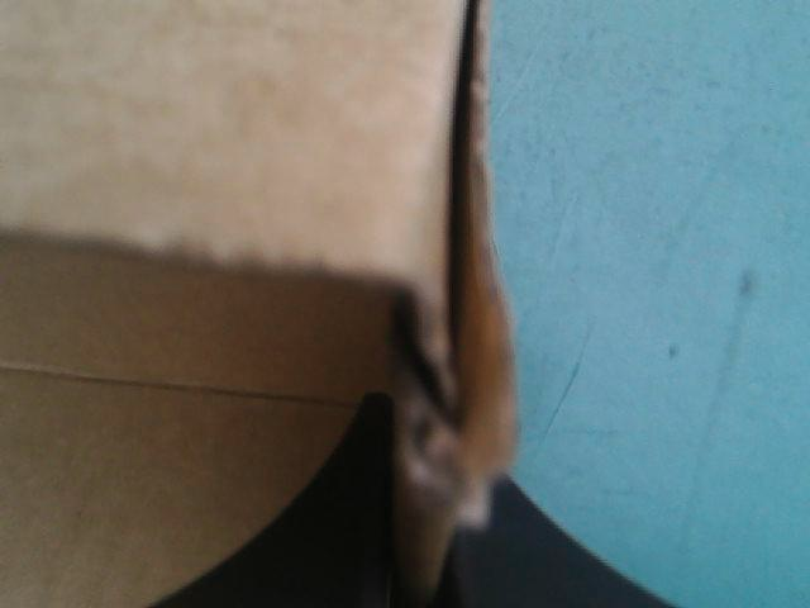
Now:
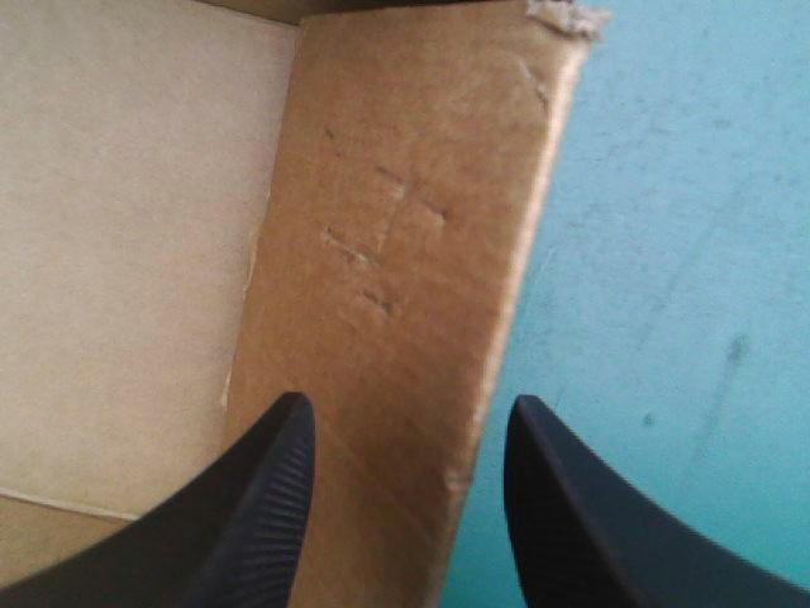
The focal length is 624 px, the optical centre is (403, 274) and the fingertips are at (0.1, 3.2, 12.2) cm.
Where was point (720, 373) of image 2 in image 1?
[734, 305]
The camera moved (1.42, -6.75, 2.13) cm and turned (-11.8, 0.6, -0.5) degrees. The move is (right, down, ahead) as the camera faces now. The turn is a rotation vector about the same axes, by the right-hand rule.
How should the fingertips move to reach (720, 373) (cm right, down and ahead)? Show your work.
In image 1: (734, 305)
Lens distortion: small
Without the rotation = (734, 305) rotated by (11.8, -0.6, 0.5) degrees = (729, 179)
Disparity in y = 179 - 373 = -194 px
Pixels from centre = 179 - 274 = -95 px
Depth = (focal length · move down - pixels from centre · move ahead) / disparity = (624 · (-6.75) - (-95) · 2.13) / (-194) = (-4212 - (-202.35)) / (-194) = -4009.65 / (-194) = 20.7 cm
Right of the camera = (x - centre x) · depth / focal length = (720 - 403) · 20.7 / 624 = 10.5 cm
Down from the camera = (y - centre y) · depth / focal length = (373 - 274) · 20.7 / 624 = 3.3 cm
Offset = (right, down, depth) - fingertips = (10.5, 3.3, 20.7) - (0.1, 3.2, 12.2) = (10.4, 0.1, 8.5) cm
Between the fingers? no
